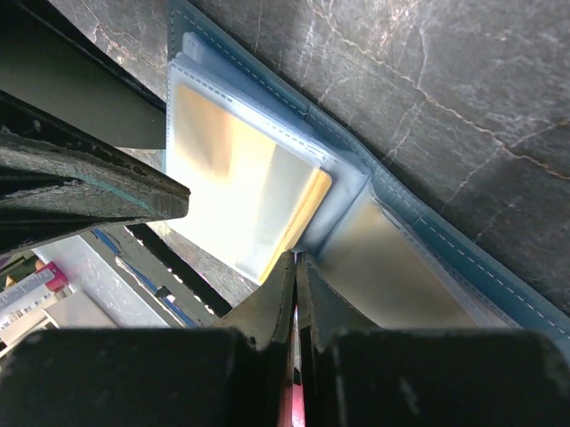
Find out if point (483,267) is farther than 60 millimetres from the camera
a) No
b) Yes
b)

I'd like the distance from the camera to point (26,317).
a) 1053 millimetres
b) 409 millimetres
c) 657 millimetres
c)

How long would a straight line from point (311,165) to point (486,287) be?
a) 97 millimetres
b) 159 millimetres
c) 36 millimetres
d) 59 millimetres
d)

Depth of point (248,213) from the viewer?
a) 142 millimetres
b) 483 millimetres
c) 262 millimetres
d) 890 millimetres
a)

Tell me the distance between point (26,317) and point (483,267).
a) 756 millimetres
b) 256 millimetres
c) 440 millimetres
d) 149 millimetres
a)

In terms of distance to the camera, which is greater: point (521,263) or point (224,46)?
a) point (224,46)
b) point (521,263)
a)

What's the range from the camera to point (311,165)?
a) 111 millimetres
b) 1116 millimetres
c) 239 millimetres
d) 516 millimetres
a)

